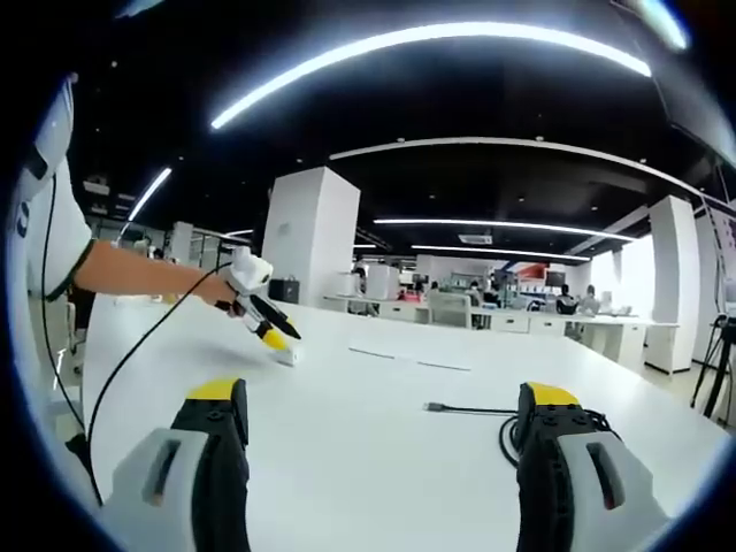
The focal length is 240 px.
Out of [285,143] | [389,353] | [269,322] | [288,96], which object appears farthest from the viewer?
[285,143]

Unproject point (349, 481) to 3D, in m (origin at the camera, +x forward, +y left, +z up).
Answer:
(0.145, 0.027, -0.164)

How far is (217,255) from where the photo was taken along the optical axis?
17.559ft

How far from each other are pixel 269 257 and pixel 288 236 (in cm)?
46.5

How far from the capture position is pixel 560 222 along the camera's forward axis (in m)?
4.025

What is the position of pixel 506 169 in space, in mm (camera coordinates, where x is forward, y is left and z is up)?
(2925, -1805, 1601)

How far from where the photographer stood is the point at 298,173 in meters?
3.393

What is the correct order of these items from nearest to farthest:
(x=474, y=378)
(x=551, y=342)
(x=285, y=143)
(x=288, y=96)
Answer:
(x=474, y=378)
(x=551, y=342)
(x=288, y=96)
(x=285, y=143)

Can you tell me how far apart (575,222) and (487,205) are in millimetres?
2153

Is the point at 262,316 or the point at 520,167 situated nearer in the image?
the point at 262,316

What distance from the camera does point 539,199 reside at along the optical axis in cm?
345.4

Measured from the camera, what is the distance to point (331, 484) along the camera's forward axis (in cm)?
13.7

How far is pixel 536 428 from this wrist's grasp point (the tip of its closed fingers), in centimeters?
7.8

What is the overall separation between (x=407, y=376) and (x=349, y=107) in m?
2.735

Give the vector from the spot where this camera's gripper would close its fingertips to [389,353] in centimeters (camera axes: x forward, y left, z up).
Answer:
(45.1, -0.6, -12.6)

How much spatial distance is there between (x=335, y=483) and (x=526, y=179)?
403.8cm

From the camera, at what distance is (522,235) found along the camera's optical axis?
16.062 feet

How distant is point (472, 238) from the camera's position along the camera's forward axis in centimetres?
503.3

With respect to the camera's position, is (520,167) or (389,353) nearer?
(389,353)

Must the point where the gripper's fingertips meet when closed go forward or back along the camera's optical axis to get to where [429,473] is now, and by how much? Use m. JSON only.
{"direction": "forward", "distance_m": 0.032}

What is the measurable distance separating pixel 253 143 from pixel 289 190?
3.219 feet

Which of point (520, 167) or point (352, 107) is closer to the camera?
point (352, 107)

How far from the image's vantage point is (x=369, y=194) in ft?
14.558

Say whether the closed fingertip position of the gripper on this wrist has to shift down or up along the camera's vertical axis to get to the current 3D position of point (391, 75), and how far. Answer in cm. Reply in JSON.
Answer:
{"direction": "up", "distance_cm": 197.7}

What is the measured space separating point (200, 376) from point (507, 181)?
4.056 meters

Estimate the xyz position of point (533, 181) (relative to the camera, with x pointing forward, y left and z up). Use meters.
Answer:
(3.005, -2.339, 1.532)

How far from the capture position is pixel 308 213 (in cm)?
321.7
